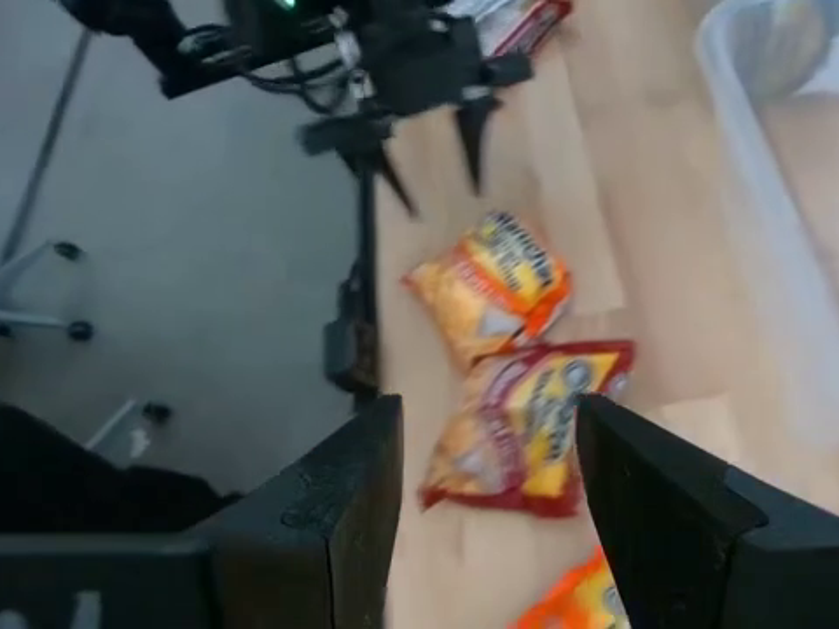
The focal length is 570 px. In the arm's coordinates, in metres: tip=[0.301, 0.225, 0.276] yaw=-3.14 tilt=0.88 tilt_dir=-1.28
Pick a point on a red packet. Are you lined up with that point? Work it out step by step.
Red packet: at (528, 428)
Where the gripper would land if it went straight down: (607, 545)
Error right in the image: about -0.036 m
Error up in the image: about 0.065 m
Image right, in the arm's axes = (cos(yaw), sin(yaw)) = (cos(-3.14), sin(-3.14)) = (-1.000, -0.002)
Image up, in the arm's axes = (-sin(yaw), cos(yaw)) = (0.002, -1.000)
Move = error right * image right + error up * image up = -0.036 * (-1.000, -0.002) + 0.065 * (0.002, -1.000) = (0.036, -0.065) m
Goal = tip + move = (0.301, 0.225) + (0.036, -0.065) = (0.337, 0.160) m
Length of the move = sqrt(0.036^2 + (-0.065)^2) = 0.074 m
Lined up (within 0.02 m)? 0.074 >= 0.02, so no
